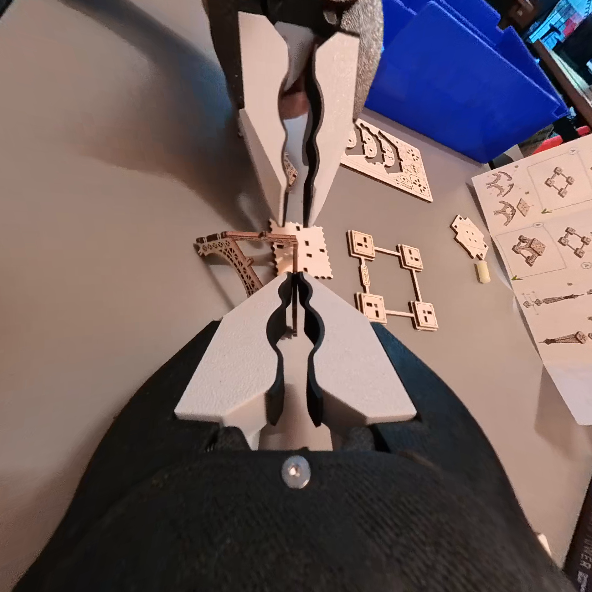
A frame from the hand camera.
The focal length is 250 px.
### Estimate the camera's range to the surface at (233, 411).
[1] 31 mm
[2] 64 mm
[2] 64 mm

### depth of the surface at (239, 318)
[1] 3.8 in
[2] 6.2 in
[1] 3.8 in

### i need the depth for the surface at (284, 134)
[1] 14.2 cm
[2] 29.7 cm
[1] 14.2 cm

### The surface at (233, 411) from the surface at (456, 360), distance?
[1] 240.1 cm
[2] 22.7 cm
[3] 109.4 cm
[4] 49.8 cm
[2] 22.7 cm

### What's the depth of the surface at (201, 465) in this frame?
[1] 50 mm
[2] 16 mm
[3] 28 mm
[1] 50 mm

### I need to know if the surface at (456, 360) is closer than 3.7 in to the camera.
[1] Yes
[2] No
[2] No

